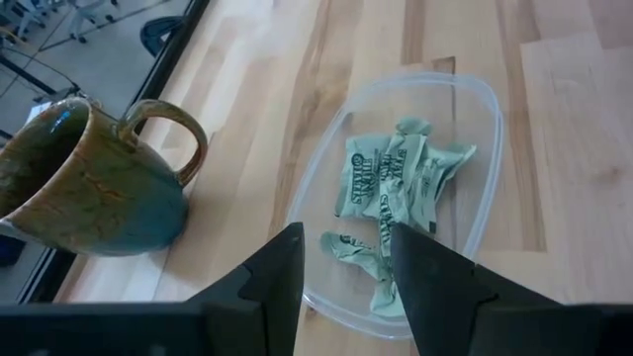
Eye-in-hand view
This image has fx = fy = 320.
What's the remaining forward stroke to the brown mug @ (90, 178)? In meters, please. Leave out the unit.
0.087
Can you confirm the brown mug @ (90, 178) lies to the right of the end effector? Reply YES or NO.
NO
